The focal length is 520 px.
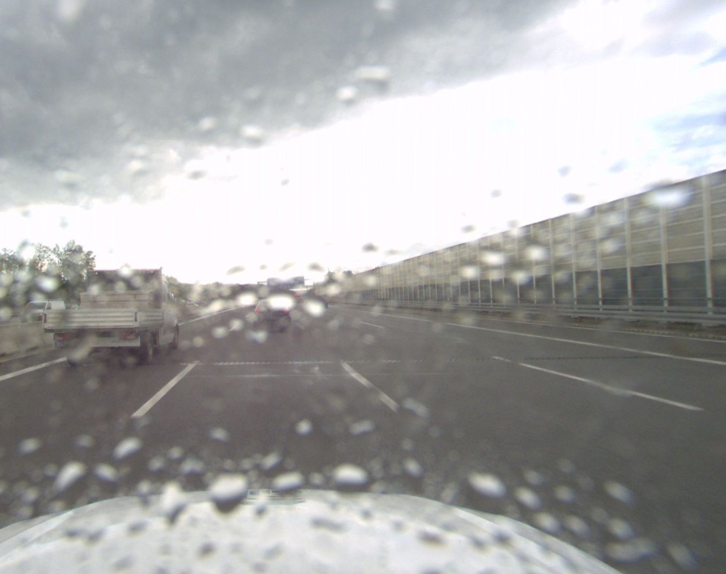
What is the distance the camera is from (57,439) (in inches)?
202

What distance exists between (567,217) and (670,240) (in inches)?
281

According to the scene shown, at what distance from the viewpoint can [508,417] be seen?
265 inches

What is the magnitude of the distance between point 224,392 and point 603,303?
21.3 m

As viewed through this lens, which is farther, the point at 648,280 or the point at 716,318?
the point at 648,280

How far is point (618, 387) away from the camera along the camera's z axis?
910cm

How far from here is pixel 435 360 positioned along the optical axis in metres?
12.4

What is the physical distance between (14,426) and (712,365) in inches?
492

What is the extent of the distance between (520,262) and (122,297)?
28.7m

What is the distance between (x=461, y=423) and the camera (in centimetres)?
642

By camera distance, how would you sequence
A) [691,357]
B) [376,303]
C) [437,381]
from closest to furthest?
[437,381], [691,357], [376,303]

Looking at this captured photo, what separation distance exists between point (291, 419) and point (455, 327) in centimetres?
1816

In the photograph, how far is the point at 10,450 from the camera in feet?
15.2

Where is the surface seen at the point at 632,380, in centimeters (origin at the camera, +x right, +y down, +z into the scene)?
(428, 155, 975)

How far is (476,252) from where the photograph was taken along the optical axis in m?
41.8

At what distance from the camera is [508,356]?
13.2m

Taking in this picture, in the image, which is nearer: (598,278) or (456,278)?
(598,278)

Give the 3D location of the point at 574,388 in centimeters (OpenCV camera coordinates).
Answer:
(312, 155, 889)

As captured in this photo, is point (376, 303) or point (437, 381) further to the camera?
point (376, 303)

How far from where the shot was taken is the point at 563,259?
3069cm

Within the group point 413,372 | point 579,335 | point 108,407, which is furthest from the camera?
point 579,335

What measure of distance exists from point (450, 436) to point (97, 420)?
4.24 meters

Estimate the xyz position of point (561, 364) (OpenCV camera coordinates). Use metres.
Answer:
(3.88, 1.59, 11.79)
